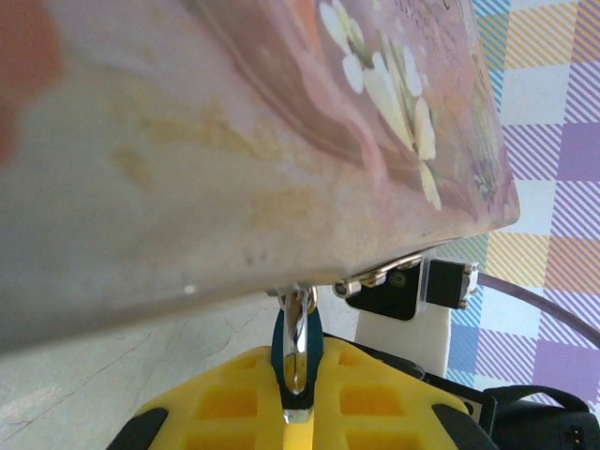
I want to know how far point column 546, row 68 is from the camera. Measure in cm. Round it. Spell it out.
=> fifty-six centimetres
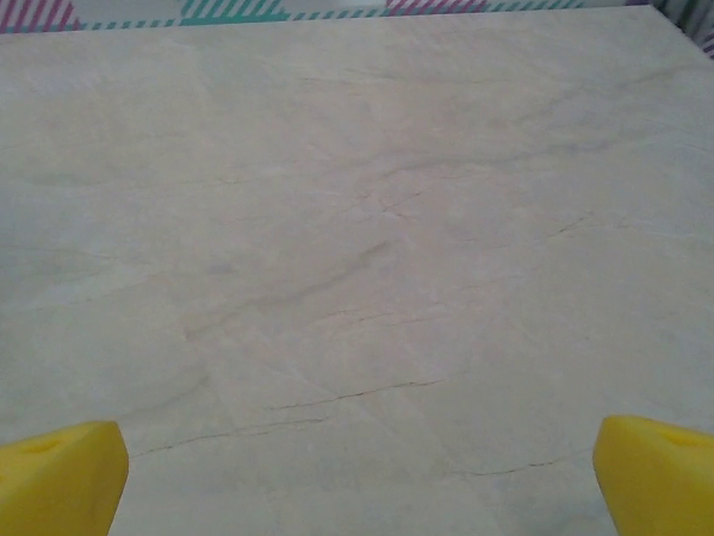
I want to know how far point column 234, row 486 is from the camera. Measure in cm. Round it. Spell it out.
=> fifteen centimetres
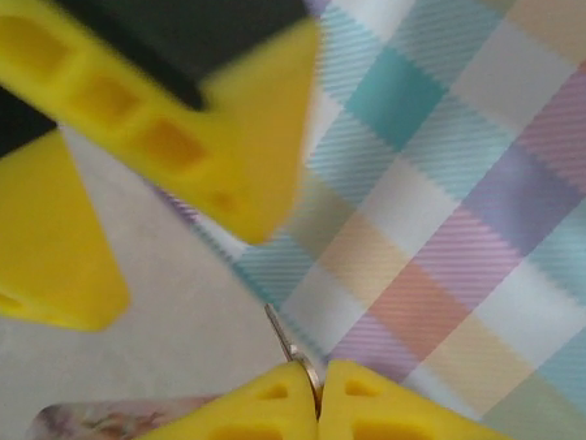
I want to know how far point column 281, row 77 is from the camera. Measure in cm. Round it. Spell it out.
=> eight centimetres
